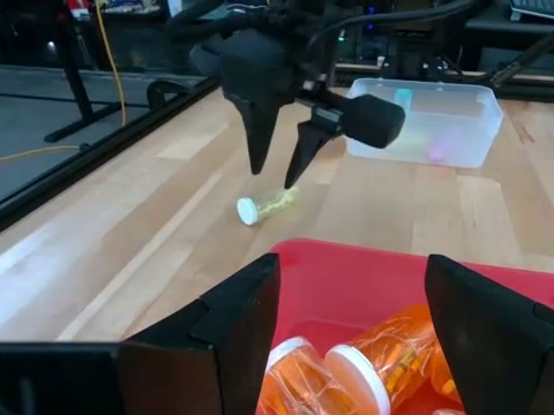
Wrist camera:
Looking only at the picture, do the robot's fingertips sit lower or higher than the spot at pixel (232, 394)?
higher
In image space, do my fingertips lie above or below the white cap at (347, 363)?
above
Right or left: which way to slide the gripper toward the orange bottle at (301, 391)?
left
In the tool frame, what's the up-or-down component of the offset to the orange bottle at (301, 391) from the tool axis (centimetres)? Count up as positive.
-8.8
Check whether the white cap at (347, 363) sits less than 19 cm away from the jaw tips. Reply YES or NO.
YES
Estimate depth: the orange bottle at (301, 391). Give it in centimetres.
18.0
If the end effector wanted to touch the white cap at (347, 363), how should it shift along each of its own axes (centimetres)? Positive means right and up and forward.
0.4, -8.0, 5.3
